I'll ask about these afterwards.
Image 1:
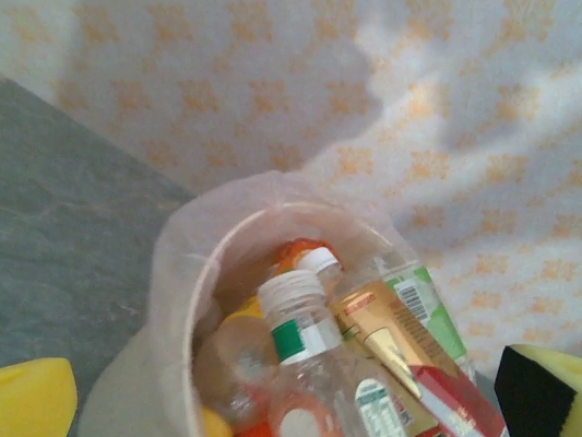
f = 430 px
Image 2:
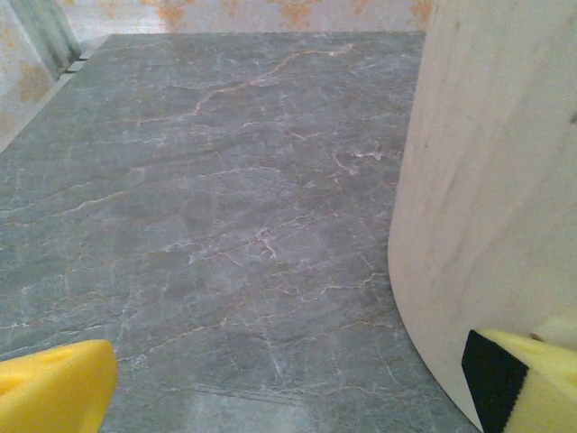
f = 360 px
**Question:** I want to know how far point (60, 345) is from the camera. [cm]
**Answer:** Roughly 17.7 cm

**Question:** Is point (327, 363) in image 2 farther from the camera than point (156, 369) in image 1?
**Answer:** No

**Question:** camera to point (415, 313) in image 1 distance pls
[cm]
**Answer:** Roughly 32.5 cm

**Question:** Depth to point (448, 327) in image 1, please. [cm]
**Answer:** Roughly 32.9 cm

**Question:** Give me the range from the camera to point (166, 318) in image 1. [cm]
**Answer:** Roughly 22.8 cm

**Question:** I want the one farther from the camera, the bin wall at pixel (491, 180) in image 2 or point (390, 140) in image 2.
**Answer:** Point (390, 140) in image 2

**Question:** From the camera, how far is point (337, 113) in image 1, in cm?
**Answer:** Roughly 52.9 cm

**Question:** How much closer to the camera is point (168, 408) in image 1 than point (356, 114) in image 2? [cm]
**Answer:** 8.7 cm

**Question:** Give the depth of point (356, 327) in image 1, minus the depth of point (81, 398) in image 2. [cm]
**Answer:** 19.0 cm

